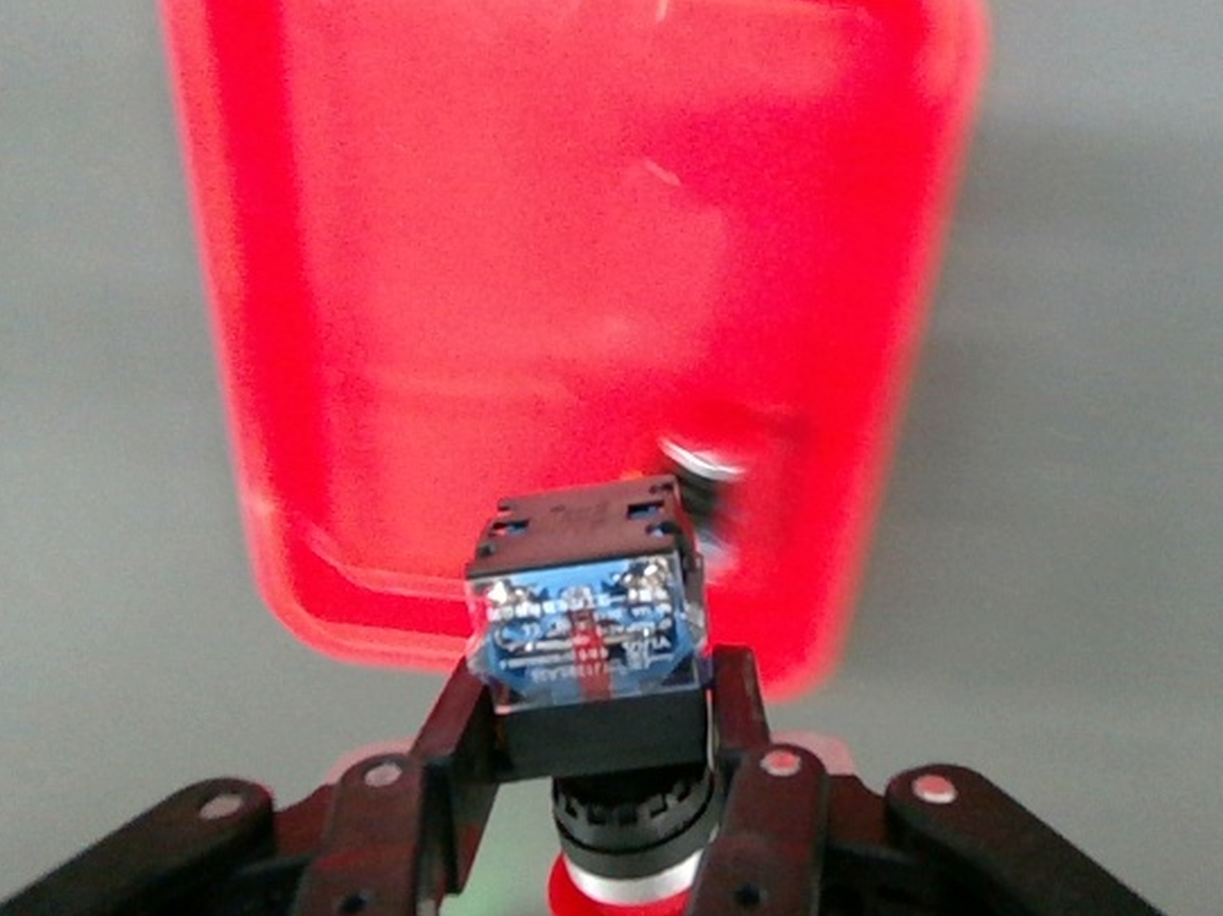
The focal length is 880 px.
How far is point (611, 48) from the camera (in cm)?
30.8
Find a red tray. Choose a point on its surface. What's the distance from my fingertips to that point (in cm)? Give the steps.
Where the fingertips would meet: at (607, 736), depth ≈ 16.4 cm
Red tray: at (573, 175), depth ≈ 33.1 cm
Forward = object depth - fingertip depth = 33.1 - 16.4 = 16.7 cm
Right of the fingertips ≈ -2.4 cm
Down from the fingertips ≈ -14.9 cm
Straight-line distance = sqrt(forward^2 + right^2 + down^2) = sqrt(16.7^2 + (-2.4)^2 + (-14.9)^2) = 22.5 cm
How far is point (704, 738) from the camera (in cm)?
13.9
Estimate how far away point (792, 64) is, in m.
0.31
